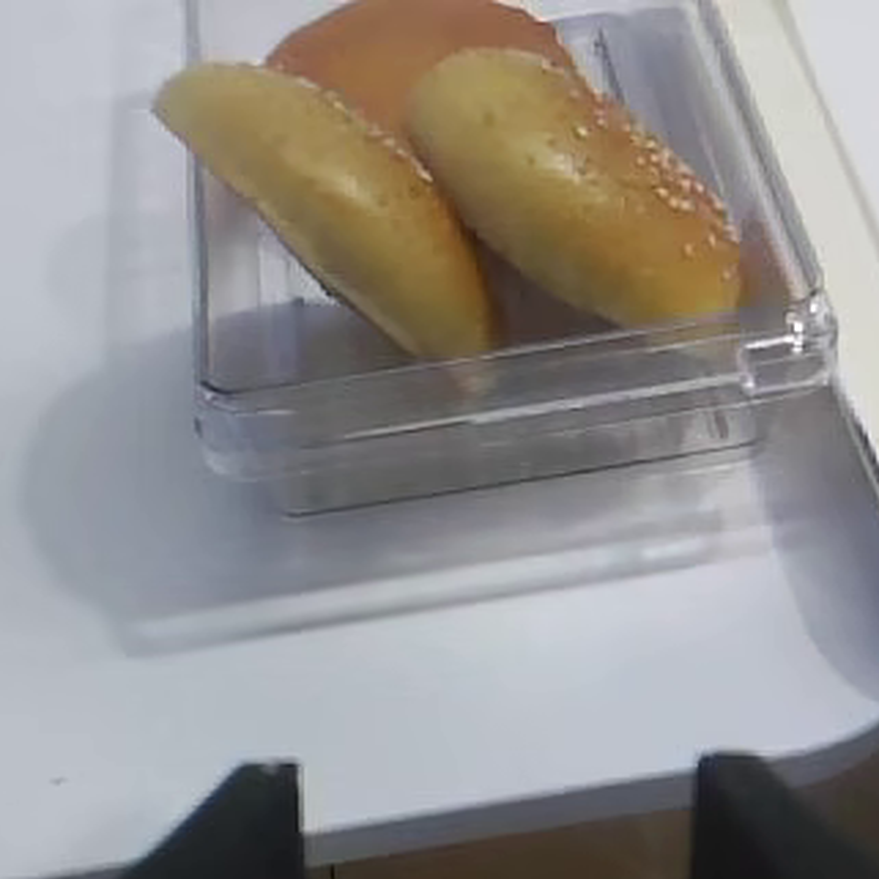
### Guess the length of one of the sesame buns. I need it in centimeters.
8.2 cm

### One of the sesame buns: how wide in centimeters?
4.3 cm

